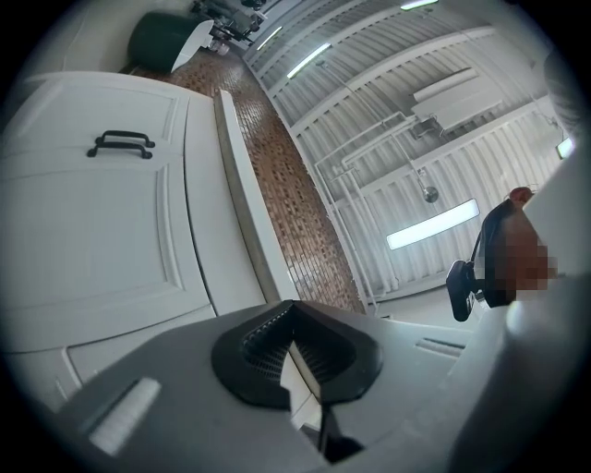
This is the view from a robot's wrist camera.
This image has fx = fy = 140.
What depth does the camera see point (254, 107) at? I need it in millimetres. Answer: 1585 mm
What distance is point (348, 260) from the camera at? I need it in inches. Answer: 71.8 in
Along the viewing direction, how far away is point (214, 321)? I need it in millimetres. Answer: 67 mm
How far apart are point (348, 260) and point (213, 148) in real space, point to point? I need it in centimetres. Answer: 189.1 cm
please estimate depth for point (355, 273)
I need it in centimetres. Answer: 178.9 cm
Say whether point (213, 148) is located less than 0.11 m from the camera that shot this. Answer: nope
